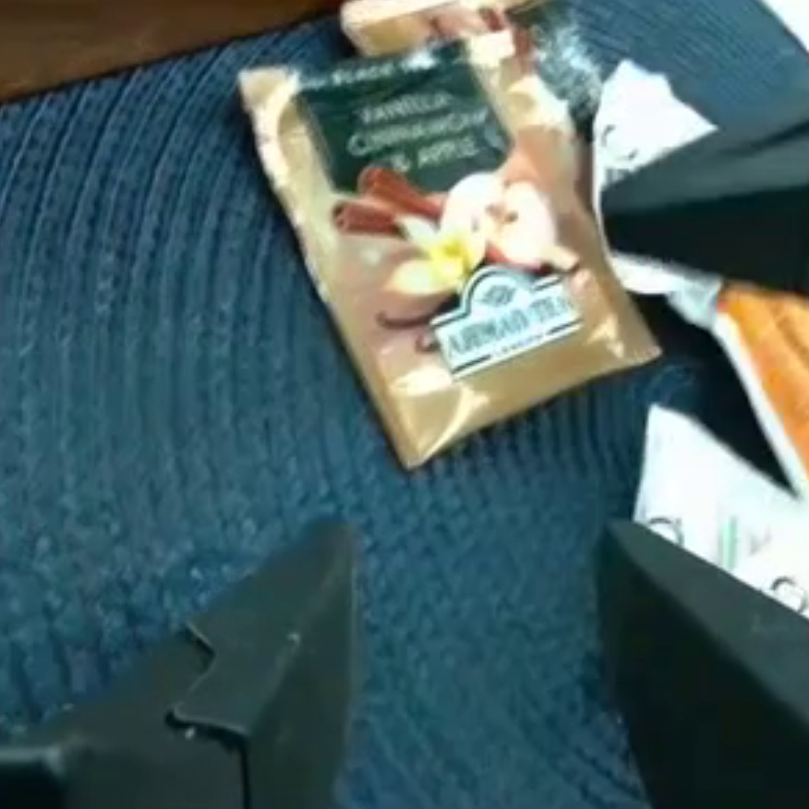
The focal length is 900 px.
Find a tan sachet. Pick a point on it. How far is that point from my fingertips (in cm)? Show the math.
Where the fingertips would meet: pixel (497, 566), depth ≈ 11.0 cm
Tan sachet: pixel (416, 139), depth ≈ 17.8 cm
Forward = object depth − fingertip depth = 17.8 − 11.0 = 6.8 cm
Right of the fingertips ≈ -1.0 cm
Down from the fingertips ≈ -7.3 cm
Distance = √(forward² + right² + down²) = √(6.8² + (-1.0)² + (-7.3)²) = 10.0 cm
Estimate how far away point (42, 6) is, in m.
0.130
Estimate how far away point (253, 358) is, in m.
0.148
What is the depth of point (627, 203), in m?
0.160
